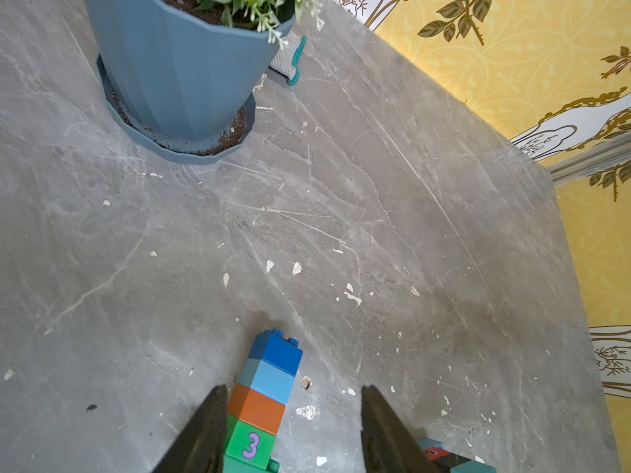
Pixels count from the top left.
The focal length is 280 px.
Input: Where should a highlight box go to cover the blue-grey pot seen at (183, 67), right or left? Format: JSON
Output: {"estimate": "left"}
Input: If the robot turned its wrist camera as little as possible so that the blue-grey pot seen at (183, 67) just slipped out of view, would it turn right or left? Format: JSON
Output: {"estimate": "right"}
